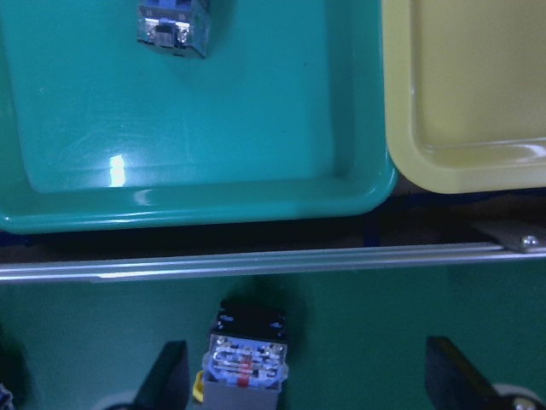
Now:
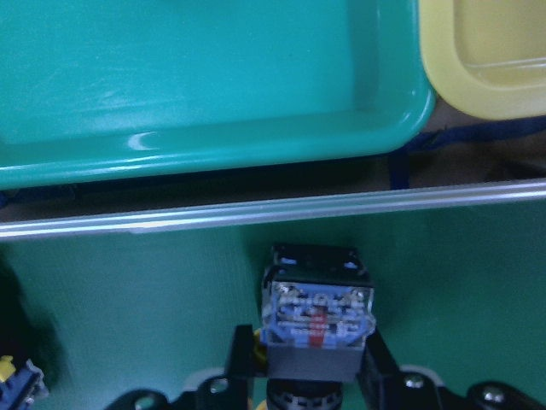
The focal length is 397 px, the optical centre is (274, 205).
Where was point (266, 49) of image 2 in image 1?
[263, 125]
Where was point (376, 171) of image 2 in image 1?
[351, 227]
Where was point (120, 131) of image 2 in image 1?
[137, 187]
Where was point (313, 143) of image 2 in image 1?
[299, 206]
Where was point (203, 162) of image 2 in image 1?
[208, 218]
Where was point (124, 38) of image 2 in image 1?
[147, 112]
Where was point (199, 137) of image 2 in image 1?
[204, 195]
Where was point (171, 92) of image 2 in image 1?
[183, 156]
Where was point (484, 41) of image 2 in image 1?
[439, 127]
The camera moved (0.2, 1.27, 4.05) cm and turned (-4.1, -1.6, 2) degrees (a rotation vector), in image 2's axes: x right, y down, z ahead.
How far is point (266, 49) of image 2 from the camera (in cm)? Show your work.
In image 1: (263, 125)
Lens distortion: small
With the camera's turn undone = (263, 125) rotated by (4.1, 1.6, -2) degrees = (271, 95)
Parallax in y = 95 - 49 = 46 px
Pixels from centre = 95 - 205 = -110 px
Depth = (focal length * move down - pixels from centre * move ahead) / parallax = (397 * 1.27 - (-110) * 4.05) / 46 = (504.19 - (-445.5)) / 46 = 949.69 / 46 = 20.6 cm
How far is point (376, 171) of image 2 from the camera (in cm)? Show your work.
In image 1: (351, 227)
Lens distortion: small
With the camera's turn undone = (351, 227) rotated by (4.1, 1.6, -2) degrees = (363, 196)
Parallax in y = 196 - 171 = 25 px
Pixels from centre = 196 - 205 = -9 px
Depth = (focal length * move down - pixels from centre * move ahead) / parallax = (397 * 1.27 - (-9) * 4.05) / 25 = (504.19 - (-36.45)) / 25 = 540.64 / 25 = 21.6 cm
